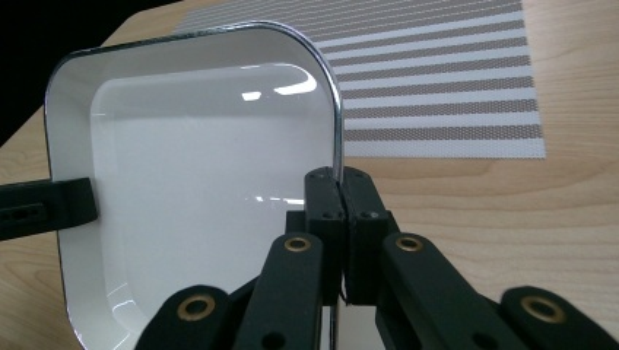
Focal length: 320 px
From the camera's viewpoint, the closer of pixel x=15, y=153 and pixel x=446, y=196 is pixel x=446, y=196.
The vector from pixel x=159, y=250 to pixel x=15, y=153 has a length of 40.9 cm.
The segment joining pixel x=183, y=26 and pixel x=136, y=184 has a length of 40.1 cm.
